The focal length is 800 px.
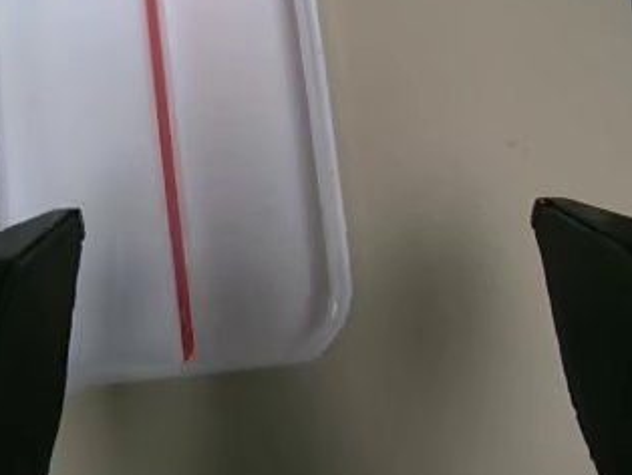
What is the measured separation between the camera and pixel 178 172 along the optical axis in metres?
0.18

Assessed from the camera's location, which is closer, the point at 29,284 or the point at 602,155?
the point at 29,284

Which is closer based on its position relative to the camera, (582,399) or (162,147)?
(582,399)

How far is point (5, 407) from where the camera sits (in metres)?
0.09

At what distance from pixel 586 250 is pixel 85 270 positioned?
117 millimetres

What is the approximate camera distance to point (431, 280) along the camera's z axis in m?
0.18

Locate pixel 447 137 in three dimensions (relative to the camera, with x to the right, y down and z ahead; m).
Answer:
(0.030, -0.023, 0.183)

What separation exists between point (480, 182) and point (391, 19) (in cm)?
4.3

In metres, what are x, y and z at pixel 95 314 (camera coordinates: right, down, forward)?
(-0.052, 0.018, 0.183)

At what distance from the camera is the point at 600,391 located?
10.4 cm

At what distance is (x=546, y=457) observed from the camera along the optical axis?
17.5 cm

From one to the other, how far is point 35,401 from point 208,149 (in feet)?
0.31

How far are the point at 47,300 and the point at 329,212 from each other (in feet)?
0.29

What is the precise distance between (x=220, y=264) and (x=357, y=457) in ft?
0.17

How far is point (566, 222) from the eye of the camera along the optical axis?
4.51 inches

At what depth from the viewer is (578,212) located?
4.51 inches

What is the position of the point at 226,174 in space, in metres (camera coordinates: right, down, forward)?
(-0.021, -0.015, 0.184)

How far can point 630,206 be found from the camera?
0.578 ft

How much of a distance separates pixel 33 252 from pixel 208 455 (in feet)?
0.30

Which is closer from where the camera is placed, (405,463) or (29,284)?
(29,284)

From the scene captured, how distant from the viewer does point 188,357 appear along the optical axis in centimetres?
18.1
